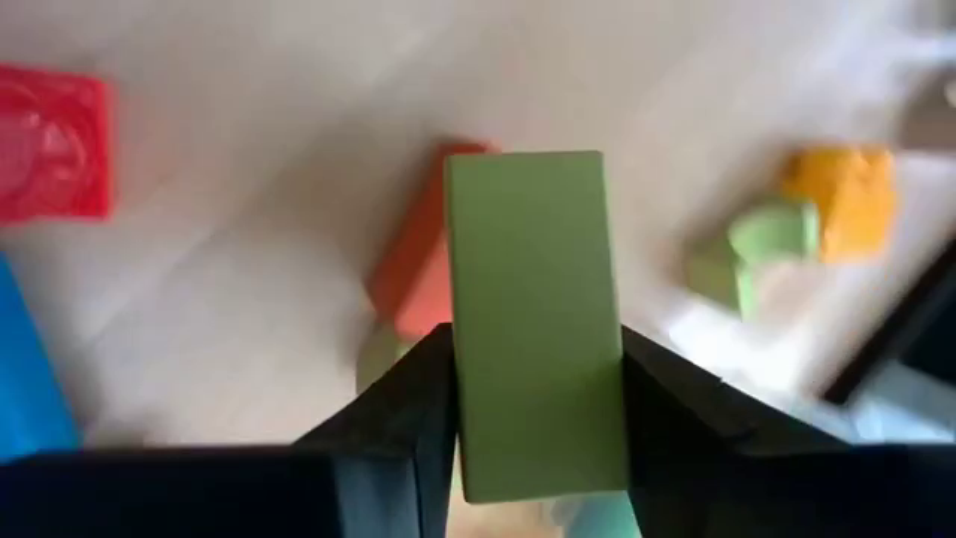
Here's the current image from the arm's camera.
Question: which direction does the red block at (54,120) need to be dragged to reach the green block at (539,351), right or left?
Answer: right

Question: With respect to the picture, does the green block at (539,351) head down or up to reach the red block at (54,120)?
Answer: up

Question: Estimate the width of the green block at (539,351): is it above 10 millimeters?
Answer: yes

